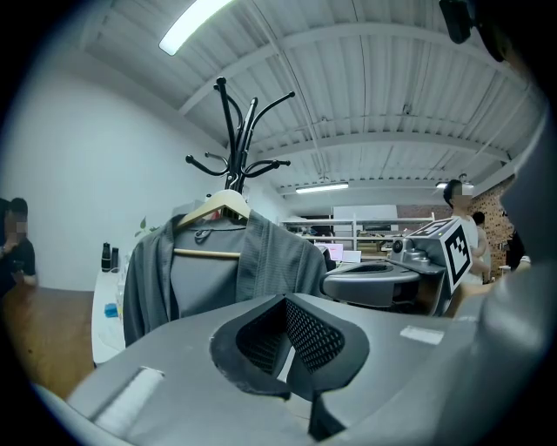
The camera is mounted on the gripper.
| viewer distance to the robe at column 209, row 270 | 22 cm |
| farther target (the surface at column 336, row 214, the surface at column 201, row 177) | The surface at column 336, row 214 |
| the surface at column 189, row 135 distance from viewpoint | 132 cm |
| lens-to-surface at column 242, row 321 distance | 7 cm |
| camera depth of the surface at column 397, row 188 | 259 cm |
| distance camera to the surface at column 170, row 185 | 119 cm |
